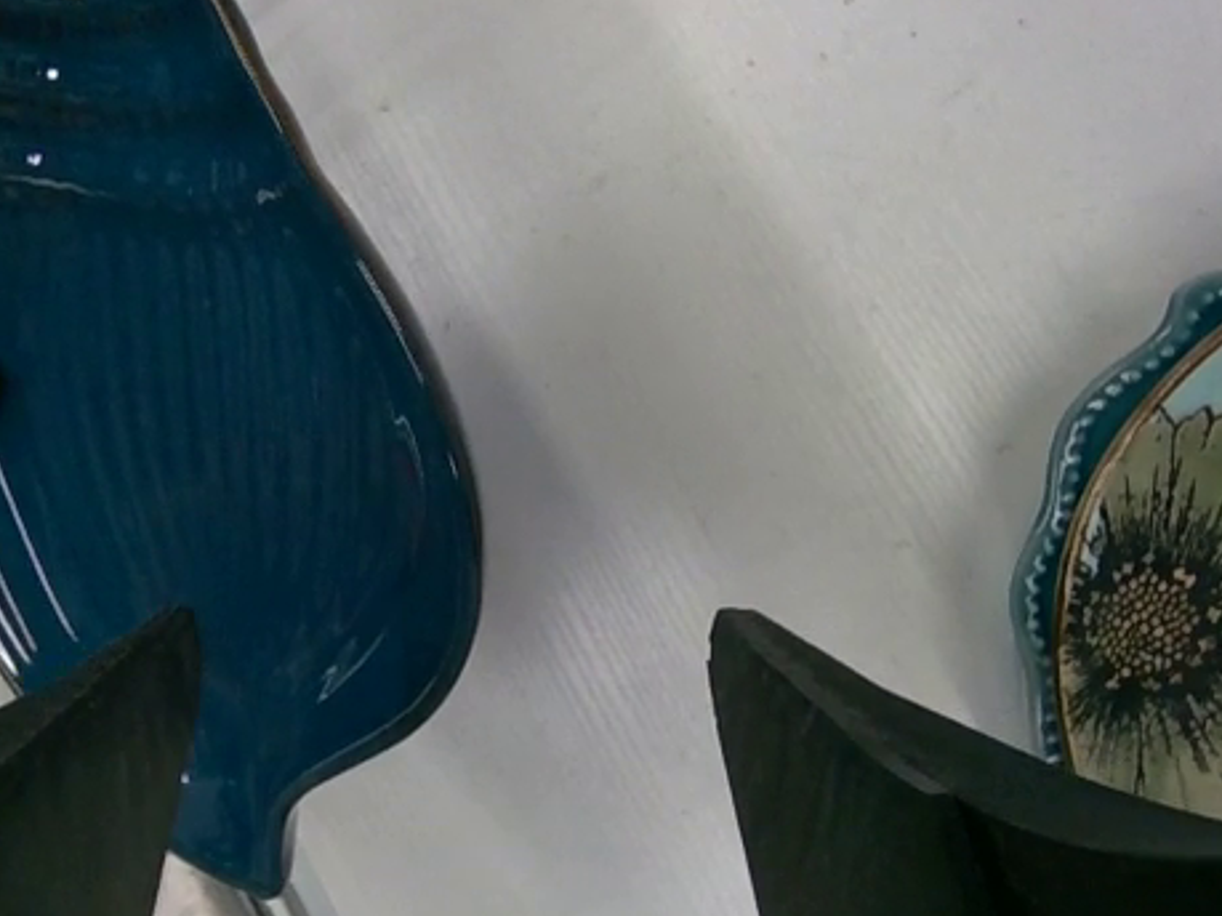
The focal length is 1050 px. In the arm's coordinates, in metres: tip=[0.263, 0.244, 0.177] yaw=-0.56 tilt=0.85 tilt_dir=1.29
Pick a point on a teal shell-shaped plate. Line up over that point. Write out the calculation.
Teal shell-shaped plate: pixel (1156, 589)
Where the gripper would land: (638, 522)
Gap right in the image ≈ 0.126 m
Gap up in the image ≈ -0.009 m
Image right, in the arm's axes = (cos(yaw), sin(yaw)) = (cos(-0.56), sin(-0.56)) = (0.847, -0.531)
Image up, in the arm's axes = (-sin(yaw), cos(yaw)) = (0.531, 0.847)
Move = gap right * image right + gap up * image up = 0.126 * (0.847, -0.531) + (-0.009) * (0.531, 0.847) = (0.102, -0.075) m
Target = tip + move = (0.263, 0.244) + (0.102, -0.075) = (0.365, 0.169) m
Distance to move = sqrt(0.102^2 + (-0.075)^2) = 0.127 m
Lined up before the move (within 0.02 m)? 0.127 >= 0.02, so no
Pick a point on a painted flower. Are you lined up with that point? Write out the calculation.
Painted flower: pixel (1180, 637)
Where the gripper would land: (638, 522)
Gap right in the image ≈ 0.132 m
Gap up in the image ≈ -0.020 m
Image right, in the arm's axes = (cos(yaw), sin(yaw)) = (cos(-0.56), sin(-0.56)) = (0.847, -0.531)
Image up, in the arm's axes = (-sin(yaw), cos(yaw)) = (0.531, 0.847)
Move = gap right * image right + gap up * image up = 0.132 * (0.847, -0.531) + (-0.020) * (0.531, 0.847) = (0.101, -0.087) m
Target = tip + move = (0.263, 0.244) + (0.101, -0.087) = (0.364, 0.157) m
Distance to move = sqrt(0.101^2 + (-0.087)^2) = 0.133 m
Lined up (within 0.02 m)? 0.133 >= 0.02, so no
